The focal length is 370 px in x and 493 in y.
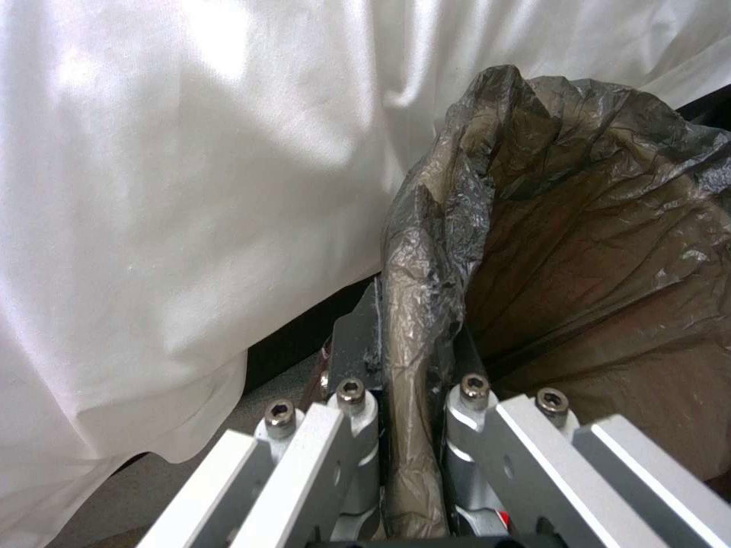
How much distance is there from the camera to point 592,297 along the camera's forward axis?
205 millimetres

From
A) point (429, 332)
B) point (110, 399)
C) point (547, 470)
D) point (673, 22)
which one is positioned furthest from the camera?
point (673, 22)

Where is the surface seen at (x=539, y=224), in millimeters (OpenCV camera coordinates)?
(90, -20, 190)

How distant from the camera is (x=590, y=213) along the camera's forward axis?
0.19 meters

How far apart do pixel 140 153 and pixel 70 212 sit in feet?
0.10

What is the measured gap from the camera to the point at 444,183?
0.13 meters

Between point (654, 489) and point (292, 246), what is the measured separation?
0.15m

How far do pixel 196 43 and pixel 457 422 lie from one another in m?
0.13

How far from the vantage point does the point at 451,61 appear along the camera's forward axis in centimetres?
19.6

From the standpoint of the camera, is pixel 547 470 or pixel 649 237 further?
pixel 649 237

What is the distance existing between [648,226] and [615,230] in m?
0.01

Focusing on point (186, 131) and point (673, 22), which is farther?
point (673, 22)

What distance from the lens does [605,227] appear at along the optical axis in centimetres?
19.0

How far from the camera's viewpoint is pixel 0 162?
0.12m

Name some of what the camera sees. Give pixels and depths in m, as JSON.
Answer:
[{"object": "folded bag", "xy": [593, 251], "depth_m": 0.196}]

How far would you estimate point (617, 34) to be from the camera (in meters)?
0.24

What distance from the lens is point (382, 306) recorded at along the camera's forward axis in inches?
4.65

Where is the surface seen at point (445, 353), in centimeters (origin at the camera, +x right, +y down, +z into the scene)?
(2.3, 1.7, 10.7)
